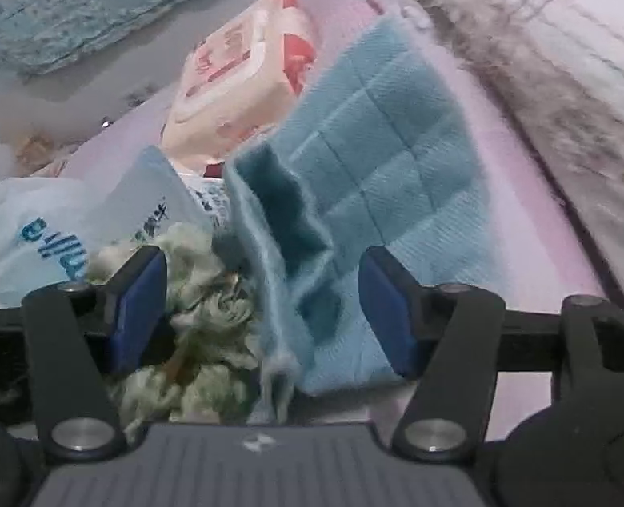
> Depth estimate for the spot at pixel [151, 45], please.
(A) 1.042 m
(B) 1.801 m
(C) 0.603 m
(B) 1.801 m
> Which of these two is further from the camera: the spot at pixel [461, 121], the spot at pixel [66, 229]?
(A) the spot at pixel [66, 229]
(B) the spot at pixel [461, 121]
(A) the spot at pixel [66, 229]
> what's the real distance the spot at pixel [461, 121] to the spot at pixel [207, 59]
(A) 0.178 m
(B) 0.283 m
(B) 0.283 m
